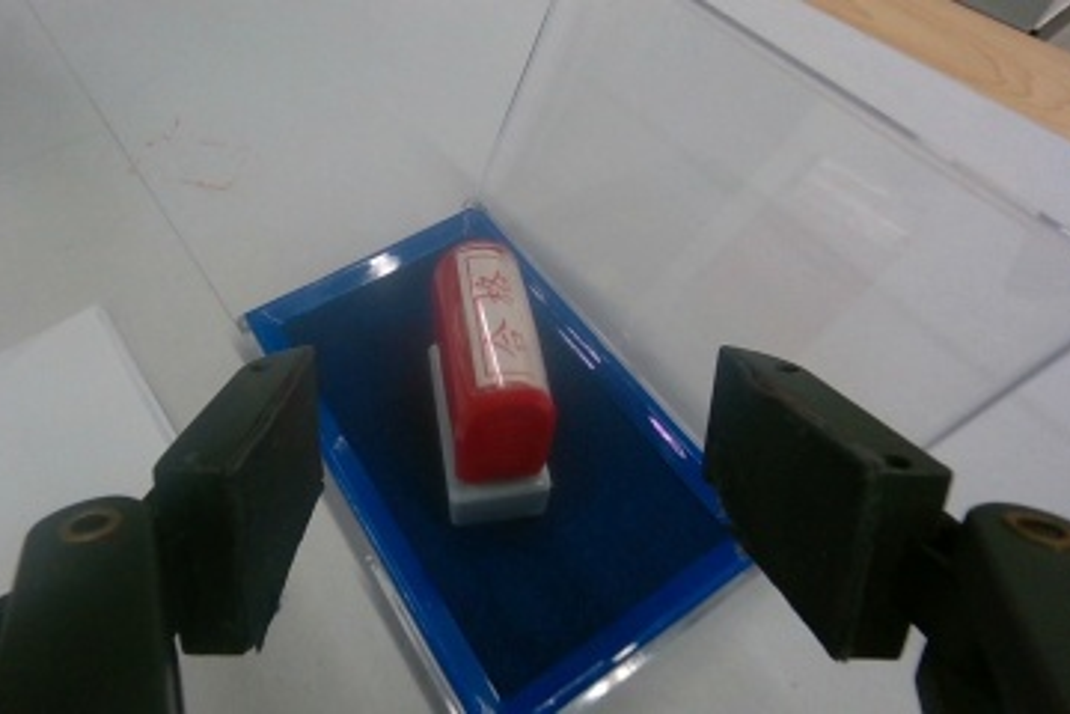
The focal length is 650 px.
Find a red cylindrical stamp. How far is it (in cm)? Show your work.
Location: (485, 328)
Endpoints: (476, 241), (511, 476)
Apparent span = sqrt((511 - 476)^2 + (476 - 241)^2) = 238 px
True span: about 5.3 cm
Depth = focal length * true span / apparent span = 650 * 5.3 / 238 = 14.5 cm
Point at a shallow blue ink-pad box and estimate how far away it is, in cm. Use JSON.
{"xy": [539, 596], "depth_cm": 14.8}
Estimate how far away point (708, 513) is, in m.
0.157
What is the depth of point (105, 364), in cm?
19.9
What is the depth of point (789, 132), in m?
0.143
